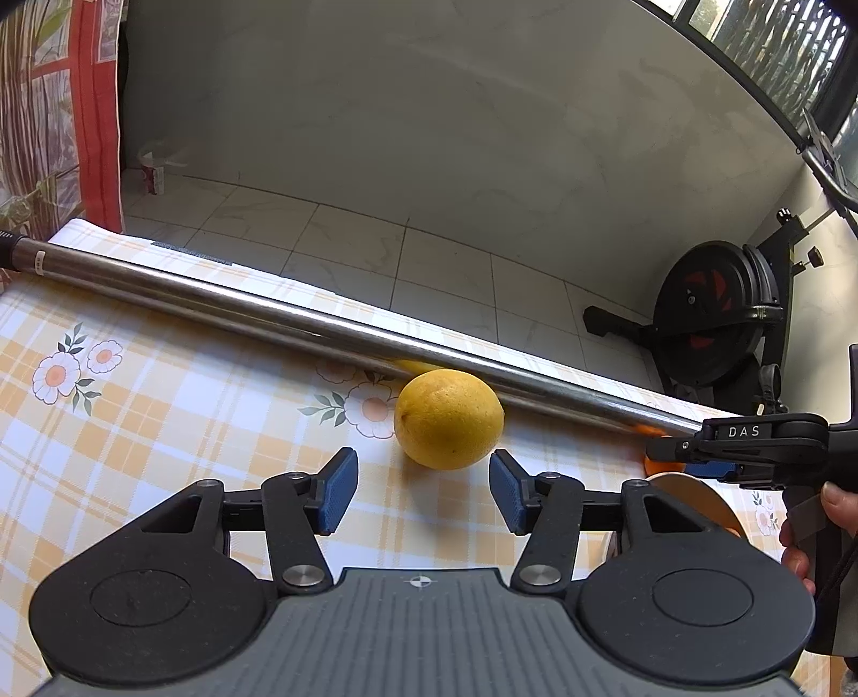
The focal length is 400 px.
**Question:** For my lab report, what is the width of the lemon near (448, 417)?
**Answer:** about 2.3 inches

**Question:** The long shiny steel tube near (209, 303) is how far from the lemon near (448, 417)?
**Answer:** about 6.4 inches

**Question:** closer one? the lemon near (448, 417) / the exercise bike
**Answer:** the lemon

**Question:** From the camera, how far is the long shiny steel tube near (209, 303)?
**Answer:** about 8.9 inches

